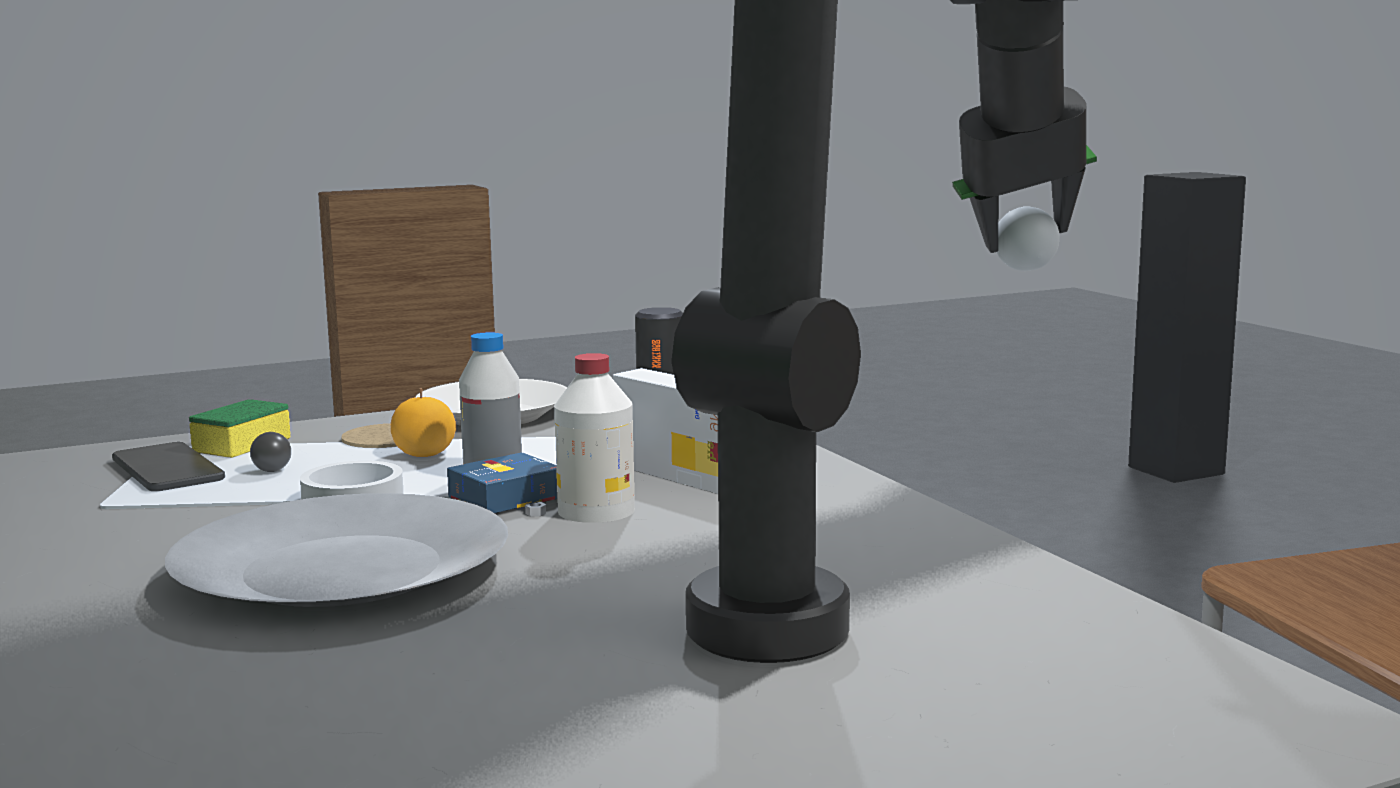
Q: Is it the sponge located at column 237, row 426 or the bottle located at column 594, row 445 that's farther from the camera?
A: The sponge.
Q: What's the depth to point column 992, row 357? Report lengths in m.
A: Roughly 5.75 metres.
Q: Along the camera's optical axis, how much farther is point column 362, row 204 than point column 313, row 473? Report lengths in m.
A: Roughly 2.75 metres.
